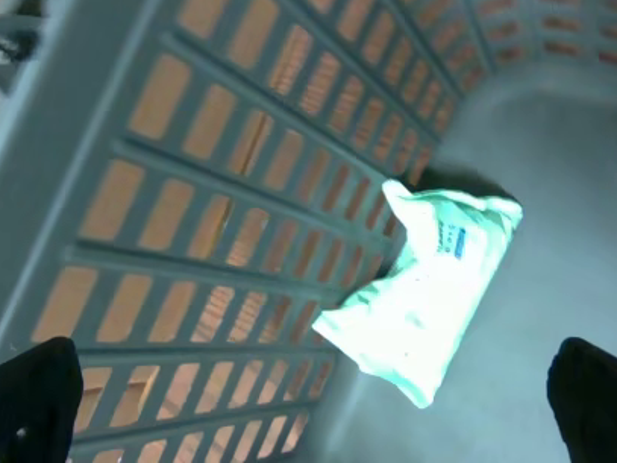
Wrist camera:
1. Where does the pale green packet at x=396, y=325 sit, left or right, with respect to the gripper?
Should be right.
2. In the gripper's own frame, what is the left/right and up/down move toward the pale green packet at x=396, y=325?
Go 0.047 meters right and 0.113 meters down.
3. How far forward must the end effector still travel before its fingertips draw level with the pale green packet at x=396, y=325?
Close to 0.139 meters.
